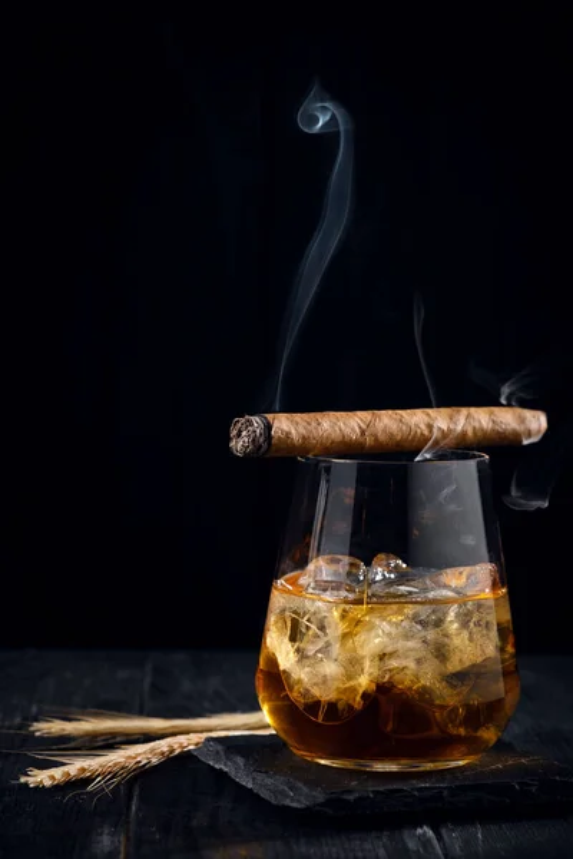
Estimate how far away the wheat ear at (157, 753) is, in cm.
65.7
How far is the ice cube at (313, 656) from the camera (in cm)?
61.8
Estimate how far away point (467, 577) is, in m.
0.623
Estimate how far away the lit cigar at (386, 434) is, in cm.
64.8
